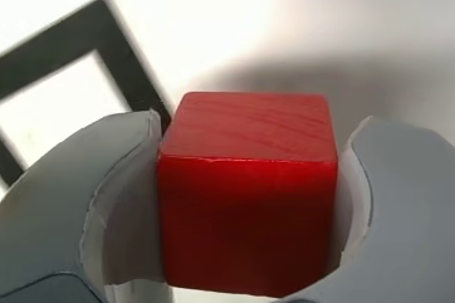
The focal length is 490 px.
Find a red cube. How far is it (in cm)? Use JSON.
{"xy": [249, 191], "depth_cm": 11.0}
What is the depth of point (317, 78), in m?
0.196
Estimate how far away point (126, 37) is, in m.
0.200
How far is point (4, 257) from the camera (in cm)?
8.0
